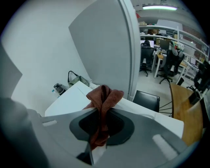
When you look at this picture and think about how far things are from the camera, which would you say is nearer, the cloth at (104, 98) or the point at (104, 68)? the cloth at (104, 98)
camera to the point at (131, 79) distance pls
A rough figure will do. ~0.37 m
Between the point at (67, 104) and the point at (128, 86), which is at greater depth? the point at (128, 86)
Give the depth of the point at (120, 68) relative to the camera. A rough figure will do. ~0.37 m
